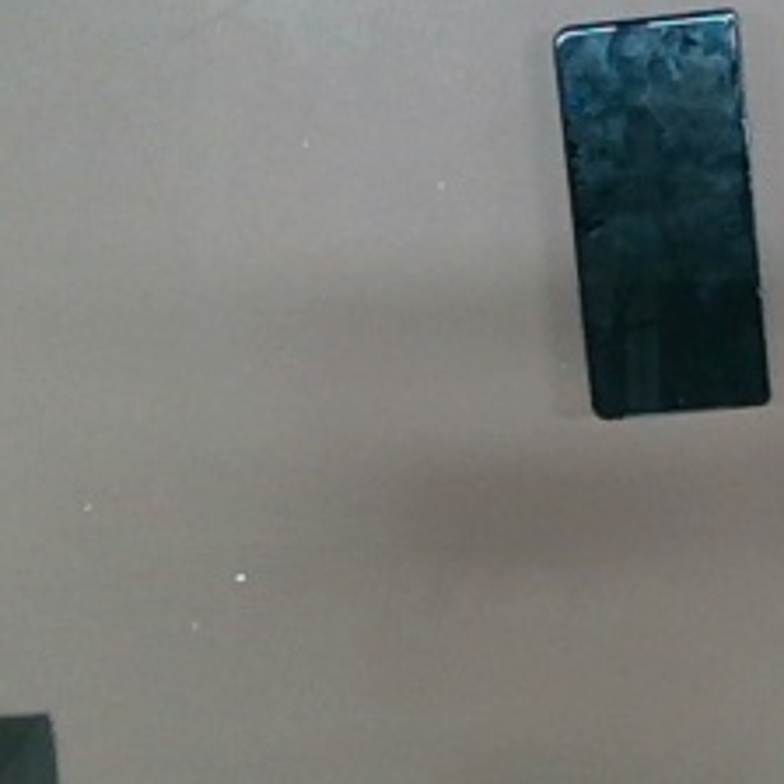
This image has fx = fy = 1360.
Can you estimate how wide the phone @ (645, 85) actually is? Reply in plain English. Answer: 2.7 inches wide.
What's the depth to the phone @ (645, 85)? Reply in plain English. Answer: 20.6 inches from the camera.
Compute the real length of the phone @ (645, 85). Reply in plain English. Answer: Maybe 6.1 inches.
